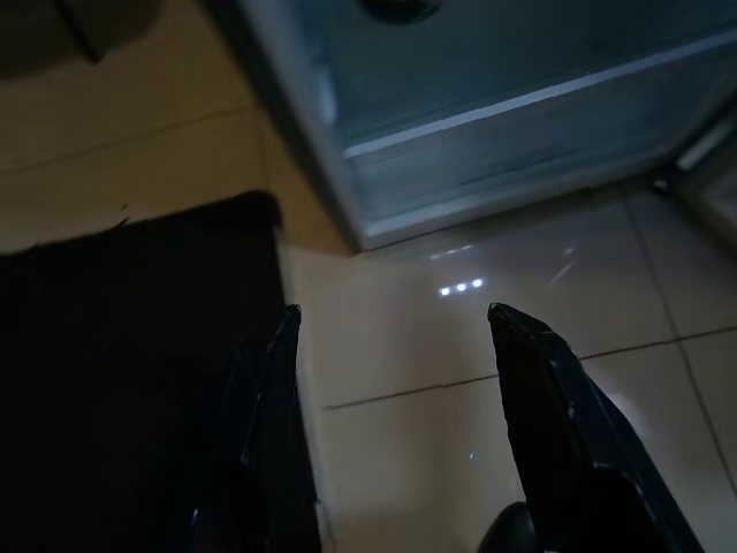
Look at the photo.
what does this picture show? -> a dim view past two dark gripper fingers of a shiny tiled floor, with a black flat area on the left and a grey-framed, glassy-looking structure at the top.
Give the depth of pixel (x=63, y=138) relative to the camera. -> 94.5 cm.
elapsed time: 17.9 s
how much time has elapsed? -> 17.9 s have elapsed.
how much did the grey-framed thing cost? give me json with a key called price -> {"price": "can't tell from the photo"}
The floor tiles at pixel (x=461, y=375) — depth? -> 71.7 cm.
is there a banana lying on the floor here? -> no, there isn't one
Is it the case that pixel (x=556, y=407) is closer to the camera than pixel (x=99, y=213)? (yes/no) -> Yes.
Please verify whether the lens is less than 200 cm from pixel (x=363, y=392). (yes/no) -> Yes.
